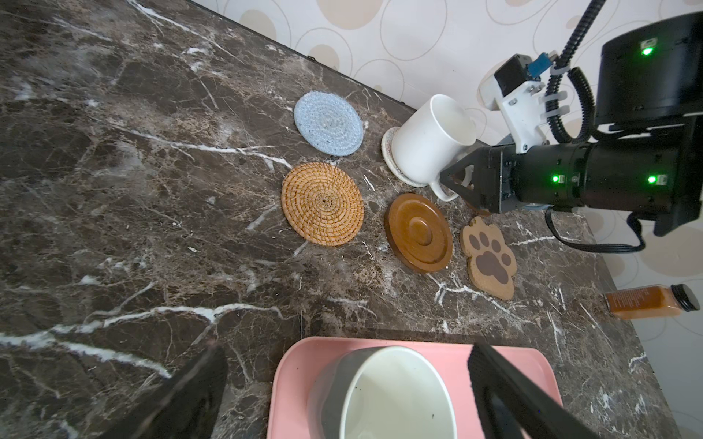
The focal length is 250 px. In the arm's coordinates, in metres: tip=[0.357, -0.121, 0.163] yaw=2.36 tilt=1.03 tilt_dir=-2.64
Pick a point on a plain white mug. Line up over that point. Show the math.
Plain white mug: pixel (429, 148)
Where the gripper would land: (271, 363)
Offset right in the picture ~ 0.159 m
Offset up in the picture ~ 0.232 m
Picture right, in the arm's axes = (cos(yaw), sin(yaw)) = (cos(2.36), sin(2.36)) = (-0.710, 0.704)
Picture up, in the arm's axes = (-sin(yaw), cos(yaw)) = (-0.704, -0.710)
Move = offset right * picture right + offset up * picture up = 0.159 * (-0.710, 0.704) + 0.232 * (-0.704, -0.710) = (-0.276, -0.053) m
Goal = tip + move = (0.357, -0.121) + (-0.276, -0.053) = (0.081, -0.174) m
Distance to move = sqrt((-0.276)**2 + (-0.053)**2) = 0.281 m
Lined up already (within 0.02 m)? 0.281 >= 0.02, so no
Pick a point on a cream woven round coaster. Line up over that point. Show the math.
Cream woven round coaster: pixel (388, 152)
Where the gripper would land: (271, 363)
Offset right in the picture ~ 0.138 m
Offset up in the picture ~ 0.270 m
Picture right, in the arm's axes = (cos(yaw), sin(yaw)) = (cos(2.36), sin(2.36)) = (-0.710, 0.704)
Picture up, in the arm's axes = (-sin(yaw), cos(yaw)) = (-0.704, -0.710)
Move = offset right * picture right + offset up * picture up = 0.138 * (-0.710, 0.704) + 0.270 * (-0.704, -0.710) = (-0.288, -0.095) m
Goal = tip + move = (0.357, -0.121) + (-0.288, -0.095) = (0.069, -0.216) m
Distance to move = sqrt((-0.288)**2 + (-0.095)**2) = 0.303 m
Lined up already (within 0.02 m)? 0.303 >= 0.02, so no
